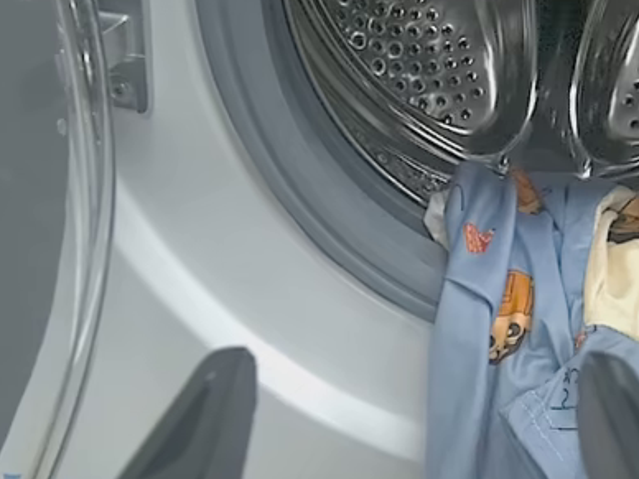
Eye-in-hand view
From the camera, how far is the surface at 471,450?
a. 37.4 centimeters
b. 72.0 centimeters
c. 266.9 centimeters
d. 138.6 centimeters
a
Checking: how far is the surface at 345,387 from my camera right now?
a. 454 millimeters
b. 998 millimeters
a
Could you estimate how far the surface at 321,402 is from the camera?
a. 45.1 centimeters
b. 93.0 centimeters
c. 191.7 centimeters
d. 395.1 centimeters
a
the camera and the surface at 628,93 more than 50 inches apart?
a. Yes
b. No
b
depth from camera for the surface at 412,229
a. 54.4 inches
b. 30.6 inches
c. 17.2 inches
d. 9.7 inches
c
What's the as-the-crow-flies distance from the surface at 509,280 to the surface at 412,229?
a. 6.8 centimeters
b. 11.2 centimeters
a
